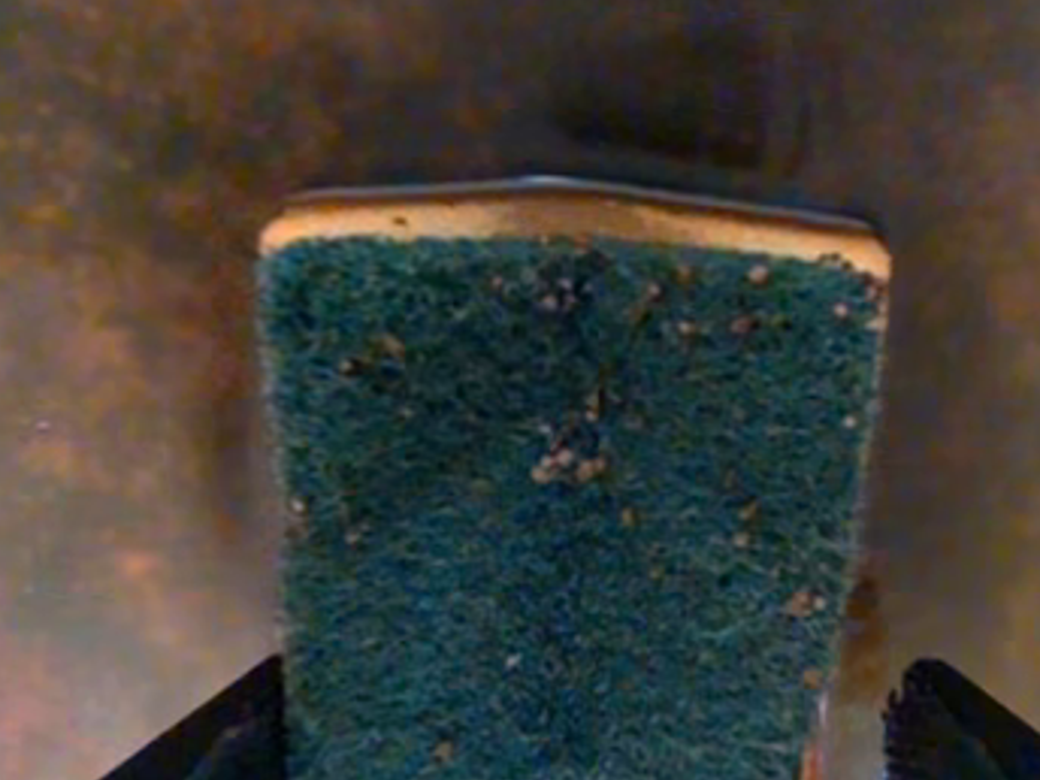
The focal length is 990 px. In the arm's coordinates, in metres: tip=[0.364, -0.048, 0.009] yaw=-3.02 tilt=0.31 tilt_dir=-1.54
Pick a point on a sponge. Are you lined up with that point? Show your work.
Sponge: pixel (572, 515)
Where the gripper would land: (597, 712)
Gap right in the picture ≈ -0.002 m
Gap up in the picture ≈ 0.025 m
Picture right, in the arm's axes = (cos(yaw), sin(yaw)) = (cos(-3.02), sin(-3.02)) = (-0.993, -0.121)
Picture up, in the arm's axes = (-sin(yaw), cos(yaw)) = (0.121, -0.993)
Move = gap right × picture right + gap up × picture up = -0.002 × (-0.993, -0.121) + 0.025 × (0.121, -0.993) = (0.005, -0.025) m
New position = tip + move = (0.364, -0.048) + (0.005, -0.025) = (0.369, -0.073) m
Distance to move = √(0.005² + (-0.025)²) = 0.025 m
Lined up (within 0.02 m)? 0.025 ≥ 0.02, so no
